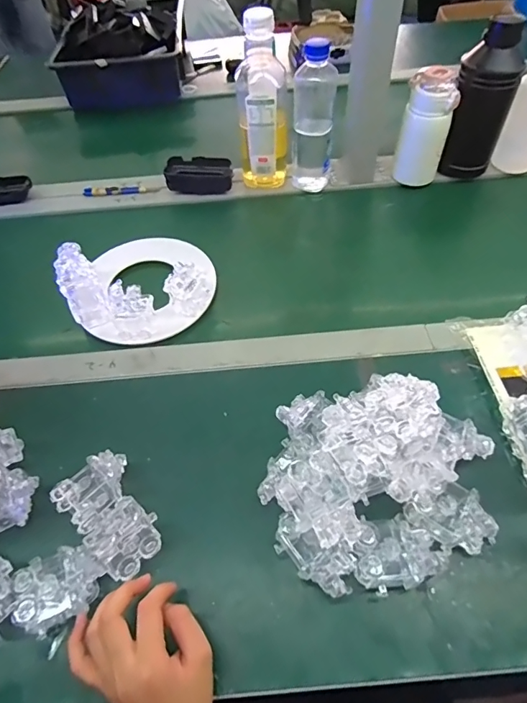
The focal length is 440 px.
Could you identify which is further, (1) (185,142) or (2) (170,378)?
(1) (185,142)

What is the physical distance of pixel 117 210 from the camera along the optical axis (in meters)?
0.716

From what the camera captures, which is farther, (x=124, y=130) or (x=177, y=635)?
(x=124, y=130)

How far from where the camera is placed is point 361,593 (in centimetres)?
39.5

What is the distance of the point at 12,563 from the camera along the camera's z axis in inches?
16.17

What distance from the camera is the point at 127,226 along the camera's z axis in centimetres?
73.7

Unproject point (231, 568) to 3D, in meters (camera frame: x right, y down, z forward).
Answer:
(-0.029, 0.198, 0.420)

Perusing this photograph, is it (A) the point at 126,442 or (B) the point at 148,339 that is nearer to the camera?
(A) the point at 126,442

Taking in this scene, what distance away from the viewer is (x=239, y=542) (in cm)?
43.0

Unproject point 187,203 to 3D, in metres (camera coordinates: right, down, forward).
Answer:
(-0.126, -0.244, 0.713)

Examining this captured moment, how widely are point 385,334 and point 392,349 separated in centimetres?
2.2

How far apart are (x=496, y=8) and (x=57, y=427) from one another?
230.0cm

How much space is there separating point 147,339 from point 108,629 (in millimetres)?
304

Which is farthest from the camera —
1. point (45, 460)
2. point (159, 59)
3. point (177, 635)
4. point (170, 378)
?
point (159, 59)

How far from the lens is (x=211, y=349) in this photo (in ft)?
1.774

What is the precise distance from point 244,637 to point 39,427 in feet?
0.946

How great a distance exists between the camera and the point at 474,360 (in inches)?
20.55

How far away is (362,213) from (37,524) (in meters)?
0.621

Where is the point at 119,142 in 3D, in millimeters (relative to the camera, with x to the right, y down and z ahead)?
(-338, -493, 1003)

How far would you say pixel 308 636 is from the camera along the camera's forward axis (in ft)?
1.258

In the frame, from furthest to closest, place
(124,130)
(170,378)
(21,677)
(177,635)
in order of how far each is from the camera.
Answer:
(124,130) > (170,378) > (21,677) > (177,635)

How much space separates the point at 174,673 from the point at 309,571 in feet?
0.403

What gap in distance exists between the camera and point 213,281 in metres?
0.584
